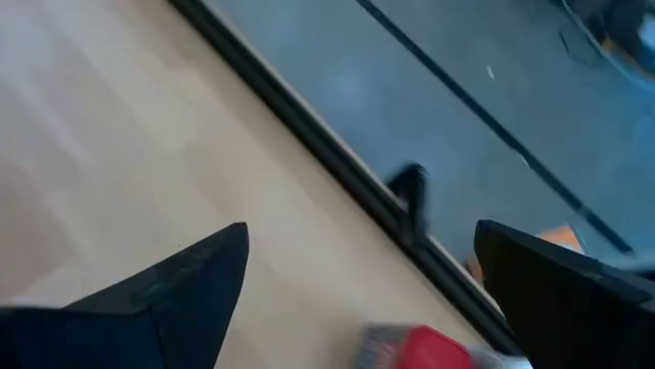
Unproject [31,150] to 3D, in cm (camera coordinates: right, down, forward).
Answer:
(-23.0, -2.8, 25.6)

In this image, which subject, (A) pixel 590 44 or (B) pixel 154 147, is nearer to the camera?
(B) pixel 154 147

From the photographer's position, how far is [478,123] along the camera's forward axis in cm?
163.5

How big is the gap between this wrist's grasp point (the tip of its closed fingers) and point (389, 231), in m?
0.205

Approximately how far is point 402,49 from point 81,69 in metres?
1.617

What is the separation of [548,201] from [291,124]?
1.674 meters

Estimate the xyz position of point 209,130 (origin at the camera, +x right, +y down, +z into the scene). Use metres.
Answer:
(-0.107, -0.051, 0.302)

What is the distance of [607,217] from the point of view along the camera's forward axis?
166.4 centimetres

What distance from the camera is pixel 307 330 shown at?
0.866ft

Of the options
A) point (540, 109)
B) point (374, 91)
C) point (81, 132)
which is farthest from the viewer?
point (540, 109)

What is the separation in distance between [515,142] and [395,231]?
1641 millimetres

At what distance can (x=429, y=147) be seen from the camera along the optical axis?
1.495m

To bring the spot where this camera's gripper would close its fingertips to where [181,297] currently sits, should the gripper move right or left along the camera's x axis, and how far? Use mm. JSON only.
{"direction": "left", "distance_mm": 41}

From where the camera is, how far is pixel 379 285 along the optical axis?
29.3 centimetres

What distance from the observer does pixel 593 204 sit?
1.667 meters

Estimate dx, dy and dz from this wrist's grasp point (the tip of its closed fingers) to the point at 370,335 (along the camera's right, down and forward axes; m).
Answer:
(0.024, 0.100, 0.154)

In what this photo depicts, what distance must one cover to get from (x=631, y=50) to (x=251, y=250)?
2.996 meters

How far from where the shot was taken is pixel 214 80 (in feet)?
1.053

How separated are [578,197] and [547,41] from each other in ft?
3.429

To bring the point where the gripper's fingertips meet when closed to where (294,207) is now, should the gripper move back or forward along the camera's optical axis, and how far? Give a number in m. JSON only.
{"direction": "forward", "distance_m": 0.188}

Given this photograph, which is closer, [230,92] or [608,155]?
[230,92]

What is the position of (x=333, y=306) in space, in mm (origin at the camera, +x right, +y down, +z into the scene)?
(5, 100, 276)

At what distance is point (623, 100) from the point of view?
2049 millimetres

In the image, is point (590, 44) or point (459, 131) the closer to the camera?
point (459, 131)

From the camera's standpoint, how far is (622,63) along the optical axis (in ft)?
7.203

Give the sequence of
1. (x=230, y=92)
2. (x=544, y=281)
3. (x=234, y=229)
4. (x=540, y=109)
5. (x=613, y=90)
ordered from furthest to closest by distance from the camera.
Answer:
(x=613, y=90) → (x=540, y=109) → (x=230, y=92) → (x=234, y=229) → (x=544, y=281)

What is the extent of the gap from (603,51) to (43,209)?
2960mm
